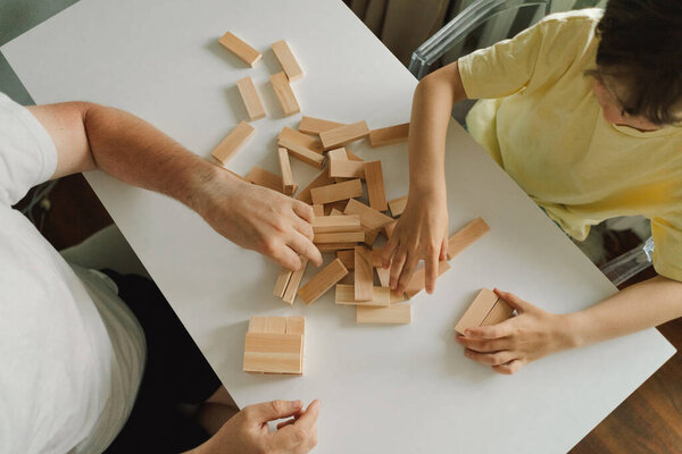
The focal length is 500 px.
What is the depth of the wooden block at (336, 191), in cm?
100.4
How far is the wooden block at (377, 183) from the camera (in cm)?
100.5
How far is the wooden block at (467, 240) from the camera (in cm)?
96.7
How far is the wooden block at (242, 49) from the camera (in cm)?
110.6
